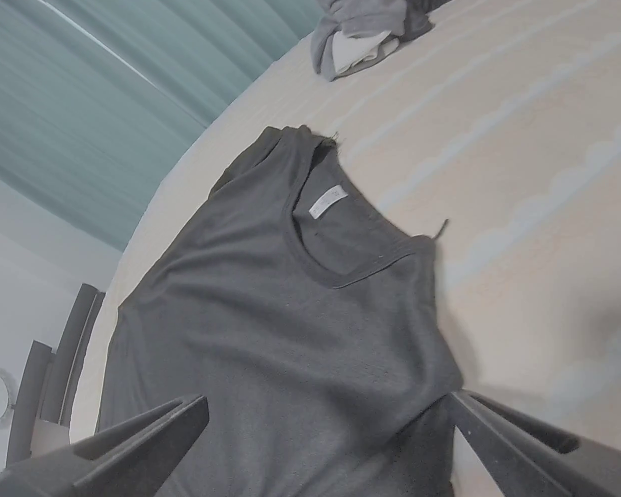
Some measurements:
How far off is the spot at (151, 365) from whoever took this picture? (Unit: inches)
11.7 inches

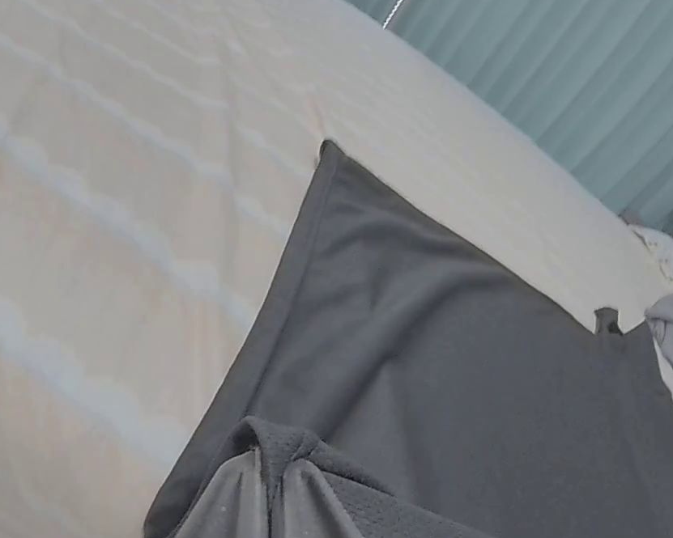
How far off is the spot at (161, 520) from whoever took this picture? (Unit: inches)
5.5 inches

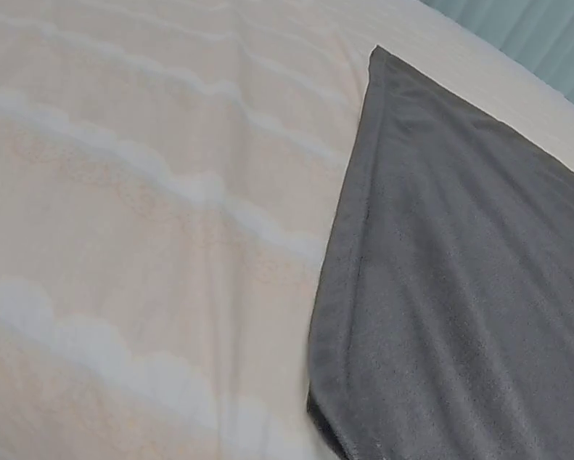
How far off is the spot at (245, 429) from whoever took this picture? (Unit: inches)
4.2 inches

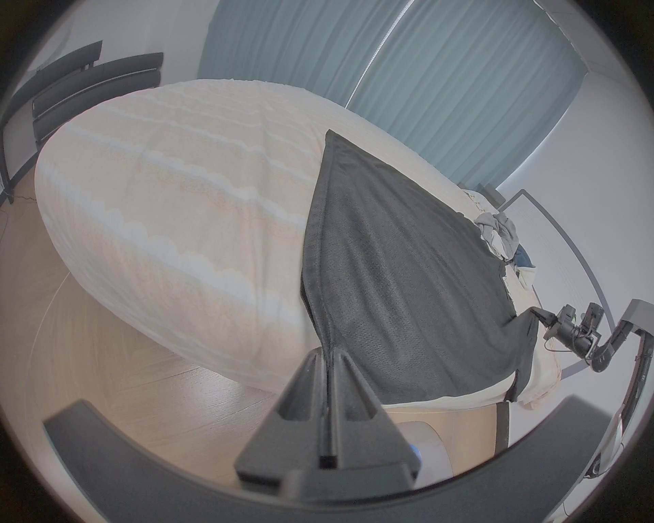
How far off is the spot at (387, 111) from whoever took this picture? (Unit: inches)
46.1 inches

